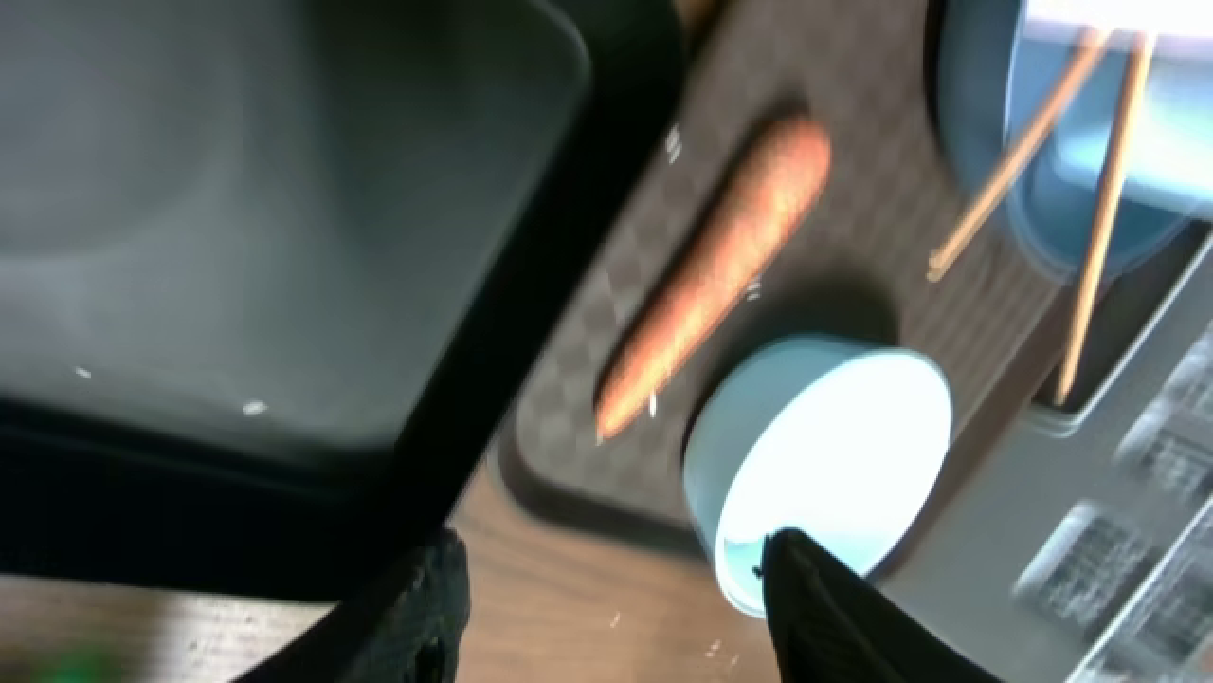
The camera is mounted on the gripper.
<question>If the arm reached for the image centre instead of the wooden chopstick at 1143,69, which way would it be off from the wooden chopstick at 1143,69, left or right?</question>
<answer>left</answer>
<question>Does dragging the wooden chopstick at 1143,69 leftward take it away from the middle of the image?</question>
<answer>no</answer>
